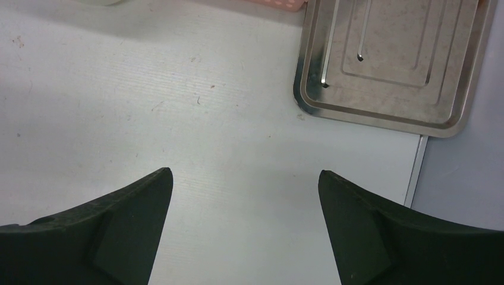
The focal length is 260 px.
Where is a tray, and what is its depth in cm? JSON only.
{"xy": [391, 53], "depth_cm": 36.7}
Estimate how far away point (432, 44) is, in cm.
36.8
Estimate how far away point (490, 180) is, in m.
0.327
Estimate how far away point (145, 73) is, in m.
0.359
